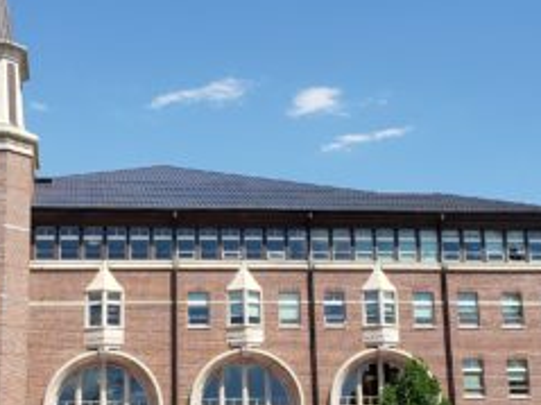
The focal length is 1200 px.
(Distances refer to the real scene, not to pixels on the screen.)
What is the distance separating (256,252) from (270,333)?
3.93 metres

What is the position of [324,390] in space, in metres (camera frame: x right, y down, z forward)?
(2.48, 8.59, 54.86)

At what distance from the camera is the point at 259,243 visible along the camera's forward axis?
56.6 m

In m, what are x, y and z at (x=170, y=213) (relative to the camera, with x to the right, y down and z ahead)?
(-4.64, 0.53, 55.63)

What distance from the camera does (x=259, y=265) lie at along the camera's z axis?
184ft

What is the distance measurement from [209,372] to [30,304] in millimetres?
8686

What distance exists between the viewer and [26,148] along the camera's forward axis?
54.1m

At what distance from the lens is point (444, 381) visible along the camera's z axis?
5588 cm

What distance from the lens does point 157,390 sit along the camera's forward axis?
53734mm

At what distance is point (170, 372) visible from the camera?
54204mm

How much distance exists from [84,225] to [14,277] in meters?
4.59

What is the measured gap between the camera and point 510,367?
56.8m

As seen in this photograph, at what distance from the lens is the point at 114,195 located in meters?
57.2

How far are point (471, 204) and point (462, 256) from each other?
270 centimetres

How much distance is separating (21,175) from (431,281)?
19.9m

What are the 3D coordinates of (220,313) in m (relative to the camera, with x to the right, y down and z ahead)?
(-2.30, 5.11, 55.12)

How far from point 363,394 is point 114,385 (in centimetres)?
1152

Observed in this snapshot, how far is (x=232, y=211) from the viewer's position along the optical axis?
2209 inches
